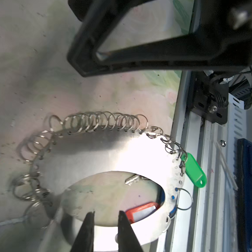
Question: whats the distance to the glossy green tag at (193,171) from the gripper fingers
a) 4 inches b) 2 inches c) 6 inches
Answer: c

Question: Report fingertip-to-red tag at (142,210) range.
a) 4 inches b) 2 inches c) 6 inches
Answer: a

